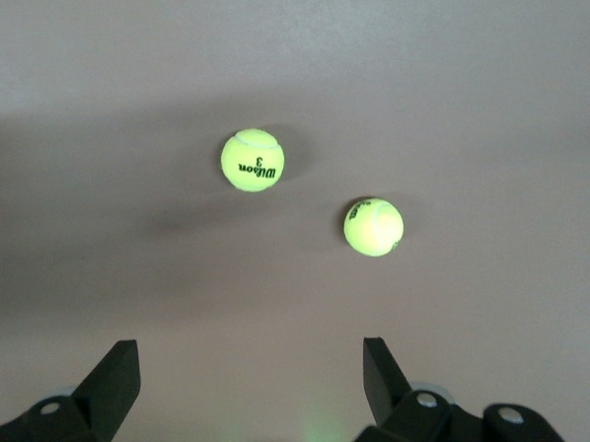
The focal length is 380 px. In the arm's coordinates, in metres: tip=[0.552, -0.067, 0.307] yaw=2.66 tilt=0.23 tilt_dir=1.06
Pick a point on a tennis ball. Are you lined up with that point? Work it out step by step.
Tennis ball: pixel (253, 160)
Where the gripper would land: (264, 180)
Error right in the picture ≈ -0.012 m
Error up in the picture ≈ 0.022 m
Picture right, in the arm's axes = (cos(yaw), sin(yaw)) = (cos(2.66), sin(2.66)) = (-0.886, 0.463)
Picture up, in the arm's axes = (-sin(yaw), cos(yaw)) = (-0.463, -0.886)
Move = error right · picture right + error up · picture up = -0.012 · (-0.886, 0.463) + 0.022 · (-0.463, -0.886) = (0.000, -0.025) m
Target = tip + move = (0.552, -0.067) + (0.000, -0.025) = (0.552, -0.092) m
Length of the move = √(0.000² + (-0.025)²) = 0.025 m
Lined up (within 0.02 m)? 0.025 ≥ 0.02, so no
